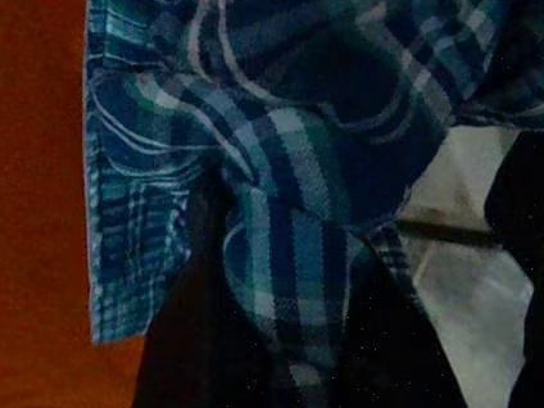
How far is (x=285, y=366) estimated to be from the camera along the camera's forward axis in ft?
0.207

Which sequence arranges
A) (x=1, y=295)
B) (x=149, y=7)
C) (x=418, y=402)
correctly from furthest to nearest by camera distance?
(x=1, y=295)
(x=149, y=7)
(x=418, y=402)

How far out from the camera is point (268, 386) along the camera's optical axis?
0.204 ft

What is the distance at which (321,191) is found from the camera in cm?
6.2

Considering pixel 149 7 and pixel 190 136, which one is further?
pixel 149 7

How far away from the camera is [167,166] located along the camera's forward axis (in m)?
0.093

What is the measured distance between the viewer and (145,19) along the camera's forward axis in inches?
4.60

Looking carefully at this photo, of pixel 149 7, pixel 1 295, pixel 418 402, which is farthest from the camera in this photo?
pixel 1 295

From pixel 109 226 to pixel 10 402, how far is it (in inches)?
6.54

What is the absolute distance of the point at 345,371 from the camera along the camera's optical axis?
6.3cm

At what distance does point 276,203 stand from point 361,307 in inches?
0.65

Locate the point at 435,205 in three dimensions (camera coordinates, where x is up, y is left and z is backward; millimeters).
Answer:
(-3, -257, -850)

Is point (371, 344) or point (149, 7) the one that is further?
point (149, 7)

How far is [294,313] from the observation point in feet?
0.205

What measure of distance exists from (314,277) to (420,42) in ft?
0.107

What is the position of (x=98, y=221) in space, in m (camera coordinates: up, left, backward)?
(-0.004, 0.045, -0.132)

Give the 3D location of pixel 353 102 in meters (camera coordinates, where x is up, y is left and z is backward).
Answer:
(0.012, -0.010, -0.064)

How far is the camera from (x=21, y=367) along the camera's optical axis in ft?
0.810

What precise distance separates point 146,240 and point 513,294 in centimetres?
76.1

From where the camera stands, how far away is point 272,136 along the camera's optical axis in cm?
6.2

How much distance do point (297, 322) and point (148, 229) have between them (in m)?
0.086

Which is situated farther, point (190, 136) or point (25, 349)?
point (25, 349)
